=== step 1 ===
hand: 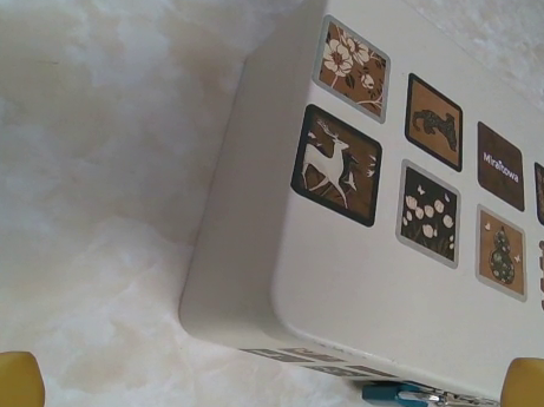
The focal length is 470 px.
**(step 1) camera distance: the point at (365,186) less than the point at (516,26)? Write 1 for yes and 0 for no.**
1

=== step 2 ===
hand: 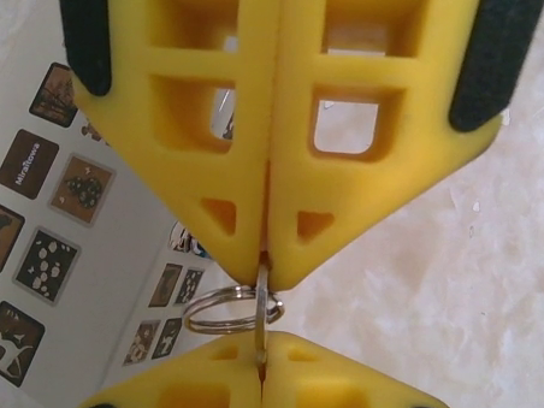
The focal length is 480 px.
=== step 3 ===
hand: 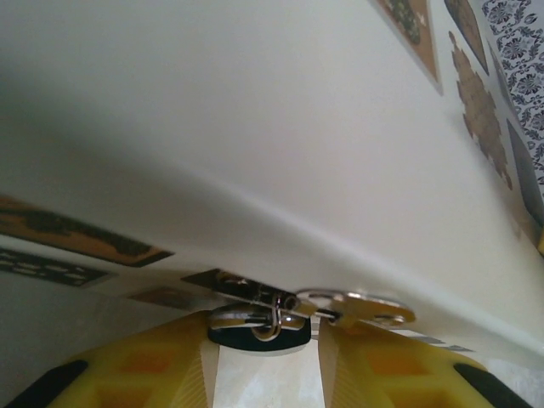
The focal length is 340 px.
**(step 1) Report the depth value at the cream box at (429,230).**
7.8 in

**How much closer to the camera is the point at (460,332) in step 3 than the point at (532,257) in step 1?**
6.4 in

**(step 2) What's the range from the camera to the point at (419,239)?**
12.2 in

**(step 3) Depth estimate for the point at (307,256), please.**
1.7 in

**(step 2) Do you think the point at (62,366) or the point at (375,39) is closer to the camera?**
The point at (375,39)

